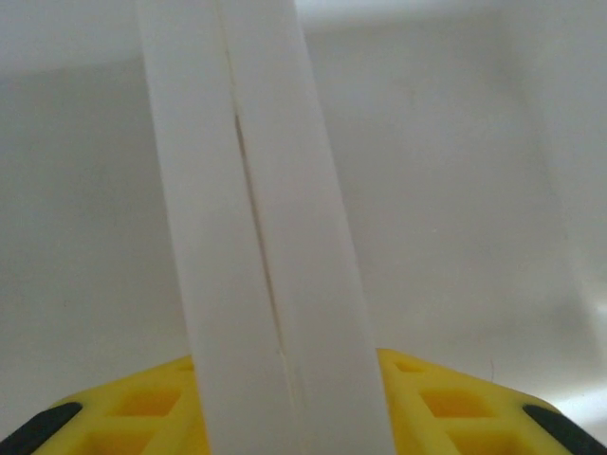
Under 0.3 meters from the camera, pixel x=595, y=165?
yes
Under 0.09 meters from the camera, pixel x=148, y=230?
no
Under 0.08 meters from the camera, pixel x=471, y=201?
no
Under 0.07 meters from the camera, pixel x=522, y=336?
no
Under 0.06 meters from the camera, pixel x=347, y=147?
no
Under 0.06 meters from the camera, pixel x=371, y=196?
no
